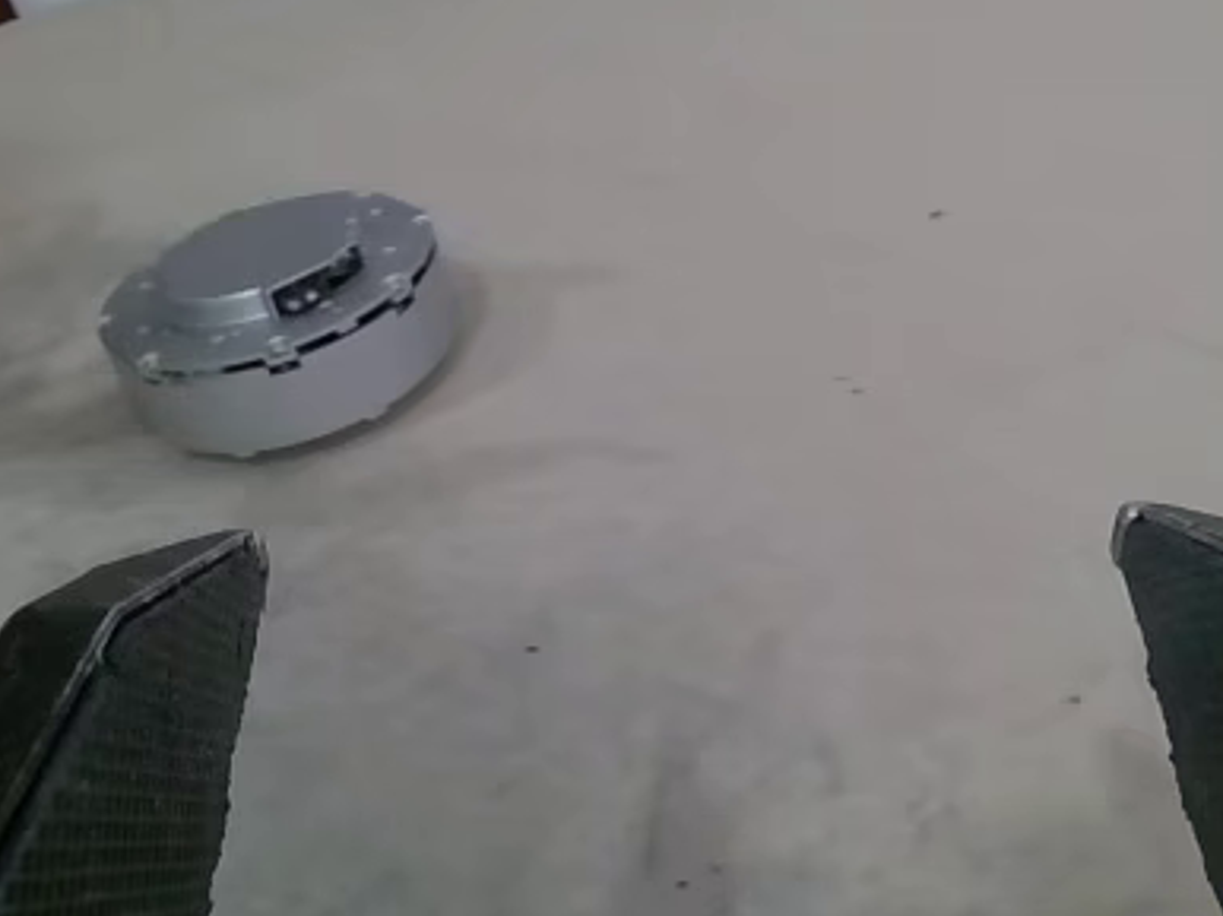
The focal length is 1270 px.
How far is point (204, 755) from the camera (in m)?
0.086
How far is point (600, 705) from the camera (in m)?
0.247
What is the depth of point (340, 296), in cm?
33.0
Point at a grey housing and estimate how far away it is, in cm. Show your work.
Location: (293, 318)
Edges: (121, 377), (449, 267)
Span in the image = sqrt((449 - 121)^2 + (377 - 267)^2) = 346 px
True span ≈ 9.0 cm
Distance = focal length * true span / span in the image = 1270 * 9.0 / 346 = 33.0 cm
